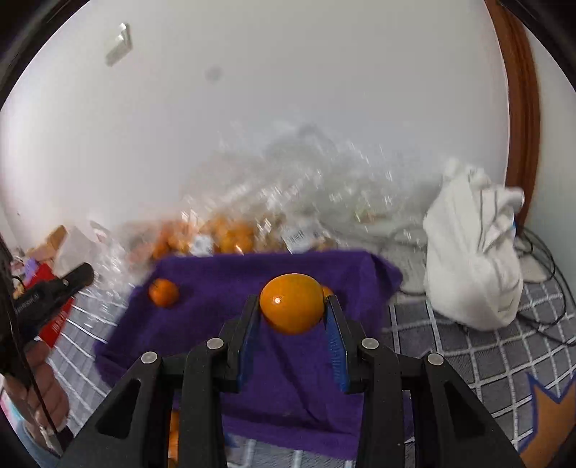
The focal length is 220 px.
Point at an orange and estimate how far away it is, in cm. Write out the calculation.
Pixel: (292, 299)
Edge pixels: (260, 305), (323, 302)
Size in the image = sqrt((323 - 260)^2 + (305 - 302)^2) = 63 px
Real size: about 3.1 cm
Distance from the camera = focal length * real size / size in the image = 220 * 3.1 / 63 = 10.8 cm
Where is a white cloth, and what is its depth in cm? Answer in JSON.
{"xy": [472, 282], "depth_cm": 15.3}
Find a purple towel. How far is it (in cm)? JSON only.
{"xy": [292, 405], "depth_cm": 15.9}
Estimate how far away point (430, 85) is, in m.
0.25
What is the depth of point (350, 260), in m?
0.25
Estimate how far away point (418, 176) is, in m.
0.31
